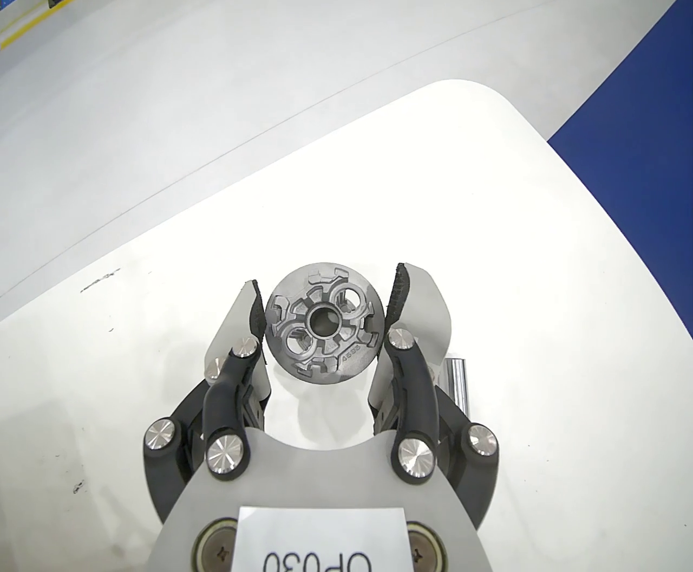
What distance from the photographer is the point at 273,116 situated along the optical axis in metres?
0.98

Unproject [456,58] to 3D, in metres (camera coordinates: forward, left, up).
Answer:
(1.000, -0.526, 0.914)

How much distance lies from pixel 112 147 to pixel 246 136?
549mm

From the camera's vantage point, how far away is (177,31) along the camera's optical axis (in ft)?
3.70

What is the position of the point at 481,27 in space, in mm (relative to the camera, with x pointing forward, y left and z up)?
(1036, -679, 1118)

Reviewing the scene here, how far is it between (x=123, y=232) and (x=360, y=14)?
135.3cm

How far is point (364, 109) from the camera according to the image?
0.96 meters

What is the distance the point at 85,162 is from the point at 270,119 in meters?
0.76

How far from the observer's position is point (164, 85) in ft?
3.47

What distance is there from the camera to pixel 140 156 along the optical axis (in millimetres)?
983

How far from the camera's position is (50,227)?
94.4cm

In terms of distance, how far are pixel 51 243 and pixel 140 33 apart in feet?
3.56

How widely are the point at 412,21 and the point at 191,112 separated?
103.3cm

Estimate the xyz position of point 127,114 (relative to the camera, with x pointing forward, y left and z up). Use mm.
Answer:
(1036, 837, 687)

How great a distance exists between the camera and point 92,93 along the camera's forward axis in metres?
1.08

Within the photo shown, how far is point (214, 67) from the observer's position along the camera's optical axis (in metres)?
1.06

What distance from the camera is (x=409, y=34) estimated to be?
1041 millimetres

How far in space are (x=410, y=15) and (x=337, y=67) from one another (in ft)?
1.52
